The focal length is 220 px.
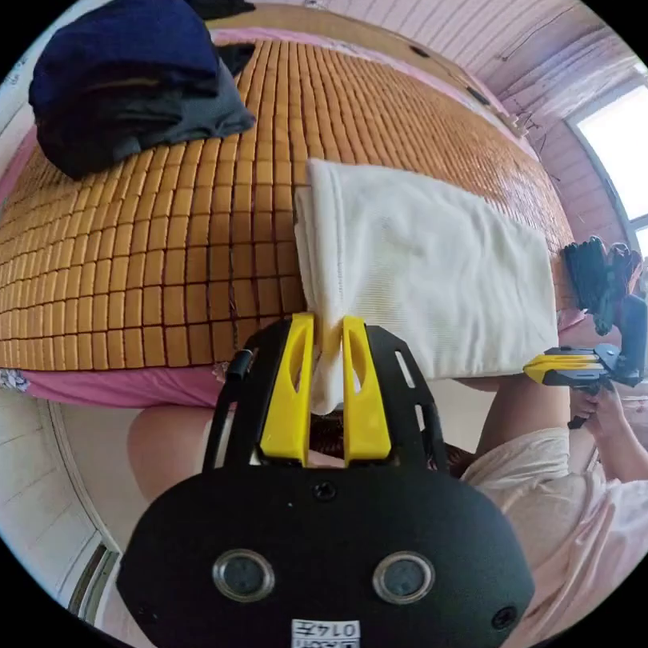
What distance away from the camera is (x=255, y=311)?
245 mm

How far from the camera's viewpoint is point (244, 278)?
0.247 meters

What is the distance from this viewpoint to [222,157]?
9.99 inches

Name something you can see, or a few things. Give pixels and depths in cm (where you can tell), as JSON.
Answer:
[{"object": "white pants", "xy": [426, 266]}, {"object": "bamboo mat", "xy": [146, 242], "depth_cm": 21.6}]

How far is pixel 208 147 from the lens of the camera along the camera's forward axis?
0.815ft

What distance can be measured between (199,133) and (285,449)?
41.4 centimetres

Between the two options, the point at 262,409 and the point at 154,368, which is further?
the point at 154,368

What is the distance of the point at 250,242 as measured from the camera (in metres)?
0.253

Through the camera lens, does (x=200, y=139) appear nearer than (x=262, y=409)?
No

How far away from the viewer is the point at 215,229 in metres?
0.243

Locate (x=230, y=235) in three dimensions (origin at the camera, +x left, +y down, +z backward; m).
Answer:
(0.115, -0.106, -0.248)

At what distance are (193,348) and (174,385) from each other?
1.99 inches

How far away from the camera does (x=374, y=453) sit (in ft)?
0.201

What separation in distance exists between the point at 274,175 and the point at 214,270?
0.161 m

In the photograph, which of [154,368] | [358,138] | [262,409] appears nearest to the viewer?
[262,409]

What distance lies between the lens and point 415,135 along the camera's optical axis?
379 mm

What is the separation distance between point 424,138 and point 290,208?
41.7 cm

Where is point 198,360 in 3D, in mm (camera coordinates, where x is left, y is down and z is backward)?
(137, 40, -223)
